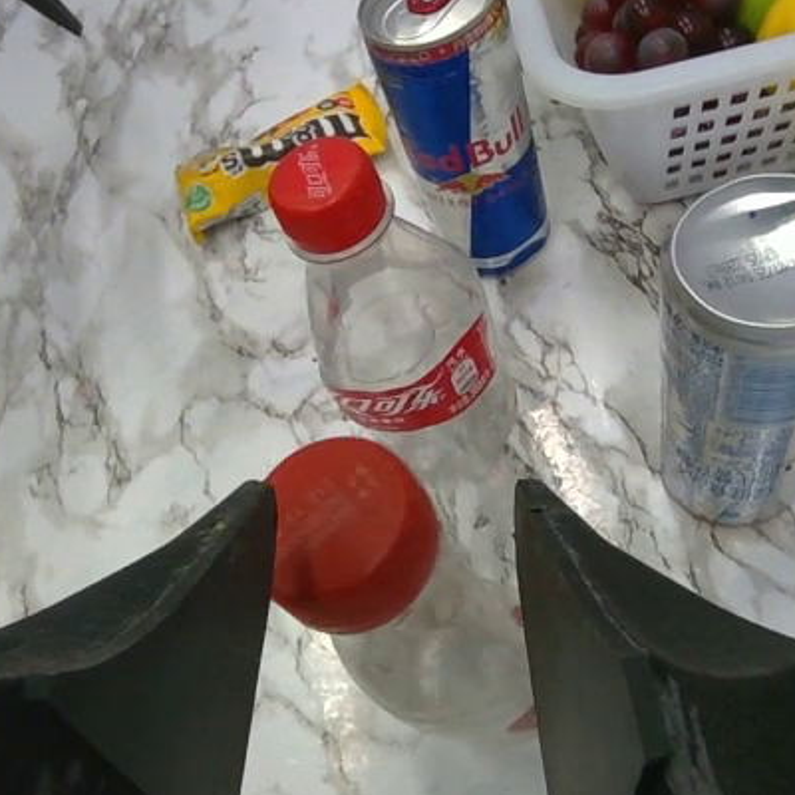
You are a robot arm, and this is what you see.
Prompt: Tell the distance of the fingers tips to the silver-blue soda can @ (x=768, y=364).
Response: 10.1 cm

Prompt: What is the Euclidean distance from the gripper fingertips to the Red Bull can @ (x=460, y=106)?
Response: 18.4 cm

